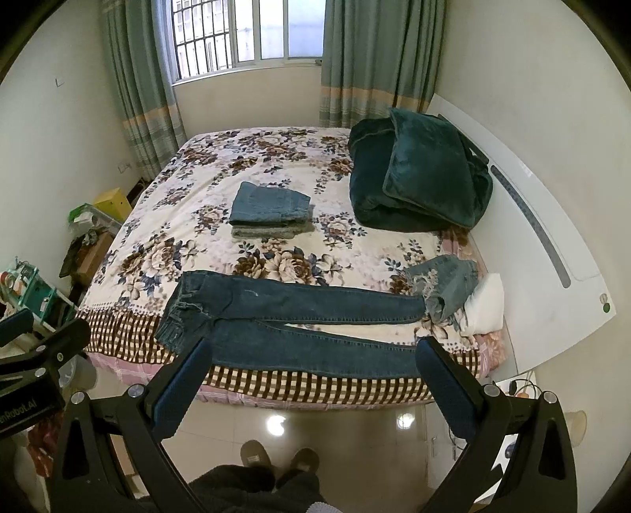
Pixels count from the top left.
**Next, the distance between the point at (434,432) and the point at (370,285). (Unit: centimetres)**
About 86.5 centimetres apart.

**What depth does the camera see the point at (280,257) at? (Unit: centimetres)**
Around 91.0 centimetres.

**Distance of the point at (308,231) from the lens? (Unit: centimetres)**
It's about 99.8 centimetres away.

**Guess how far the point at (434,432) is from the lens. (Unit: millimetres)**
Maybe 889 millimetres.

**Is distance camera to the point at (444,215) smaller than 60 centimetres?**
No.

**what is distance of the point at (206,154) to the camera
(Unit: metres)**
The point at (206,154) sits about 1.400 metres away.

